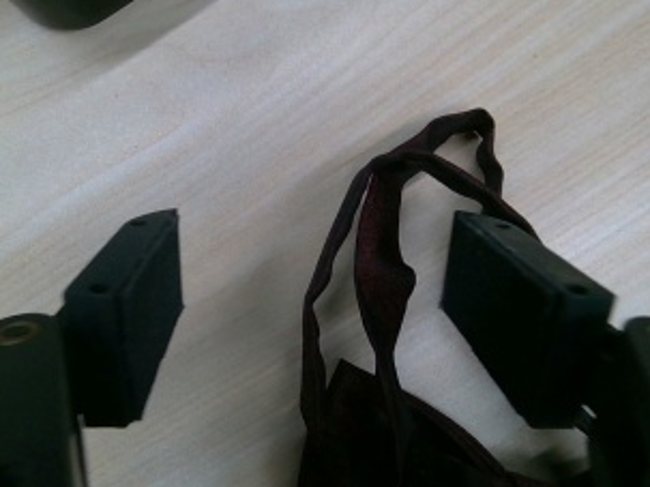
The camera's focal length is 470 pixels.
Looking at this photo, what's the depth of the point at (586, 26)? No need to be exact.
Its depth is about 14cm.
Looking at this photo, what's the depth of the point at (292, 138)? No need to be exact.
Its depth is about 13cm.
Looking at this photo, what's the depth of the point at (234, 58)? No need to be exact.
Its depth is about 13cm.
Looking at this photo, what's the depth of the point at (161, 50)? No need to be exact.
Its depth is about 13cm.
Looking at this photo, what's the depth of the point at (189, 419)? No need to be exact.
Its depth is about 13cm.
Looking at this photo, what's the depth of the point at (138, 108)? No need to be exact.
Its depth is about 13cm.
